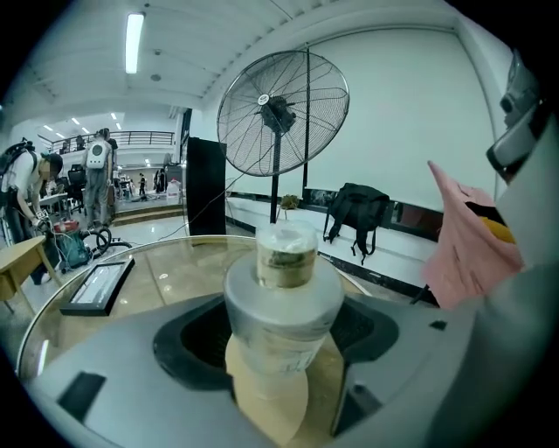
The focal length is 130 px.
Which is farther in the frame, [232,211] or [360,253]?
[232,211]

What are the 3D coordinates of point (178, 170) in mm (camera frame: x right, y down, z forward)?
(-2692, -1437, 2937)

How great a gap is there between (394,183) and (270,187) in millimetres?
1413

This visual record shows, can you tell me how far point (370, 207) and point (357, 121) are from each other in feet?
2.659

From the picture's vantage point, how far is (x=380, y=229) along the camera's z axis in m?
0.948

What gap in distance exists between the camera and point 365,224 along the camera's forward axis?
84.9 centimetres

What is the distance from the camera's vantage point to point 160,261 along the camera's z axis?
0.823 feet

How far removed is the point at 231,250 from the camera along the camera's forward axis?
1.148 ft

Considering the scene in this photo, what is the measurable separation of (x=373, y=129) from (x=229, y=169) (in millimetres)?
2195

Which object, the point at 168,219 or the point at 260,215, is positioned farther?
the point at 168,219

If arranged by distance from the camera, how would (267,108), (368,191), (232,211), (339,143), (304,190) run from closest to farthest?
(267,108) < (368,191) < (339,143) < (304,190) < (232,211)

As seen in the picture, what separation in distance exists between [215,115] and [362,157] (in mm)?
2922

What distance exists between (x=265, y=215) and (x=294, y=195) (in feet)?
1.384

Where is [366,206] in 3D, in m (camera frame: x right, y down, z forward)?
(0.630, -0.123, 0.838)

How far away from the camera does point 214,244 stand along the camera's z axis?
0.355m

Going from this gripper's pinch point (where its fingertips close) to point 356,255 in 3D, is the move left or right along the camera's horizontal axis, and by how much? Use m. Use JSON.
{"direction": "right", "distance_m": 0.613}

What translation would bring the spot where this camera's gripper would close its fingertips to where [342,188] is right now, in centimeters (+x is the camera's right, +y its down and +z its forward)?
(53.7, -34.6, 92.2)

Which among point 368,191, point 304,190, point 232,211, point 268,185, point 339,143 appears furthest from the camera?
point 232,211

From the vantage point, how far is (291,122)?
0.611 meters

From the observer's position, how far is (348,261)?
3.322 ft

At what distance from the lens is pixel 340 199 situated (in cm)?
100.5

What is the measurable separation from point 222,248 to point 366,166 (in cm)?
122.8

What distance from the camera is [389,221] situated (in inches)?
37.94

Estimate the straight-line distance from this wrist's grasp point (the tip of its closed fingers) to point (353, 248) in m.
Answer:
1.023

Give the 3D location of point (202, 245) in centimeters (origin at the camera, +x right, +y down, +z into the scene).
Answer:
(-21.4, 6.3, 34.0)

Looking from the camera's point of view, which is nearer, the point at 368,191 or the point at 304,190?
the point at 368,191

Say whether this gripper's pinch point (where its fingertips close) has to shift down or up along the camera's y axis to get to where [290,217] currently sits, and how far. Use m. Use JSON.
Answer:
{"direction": "up", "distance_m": 0.113}
